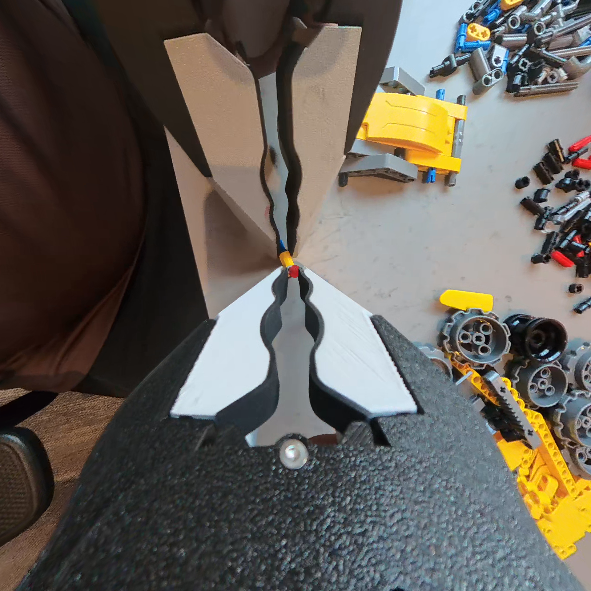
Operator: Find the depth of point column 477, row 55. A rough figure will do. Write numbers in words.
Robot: Sixteen centimetres
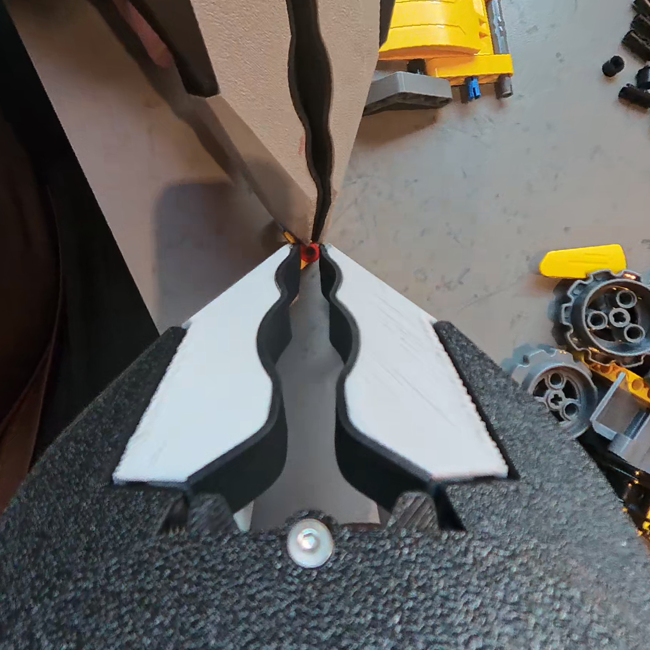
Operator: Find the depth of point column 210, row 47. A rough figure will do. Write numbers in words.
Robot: Eight centimetres
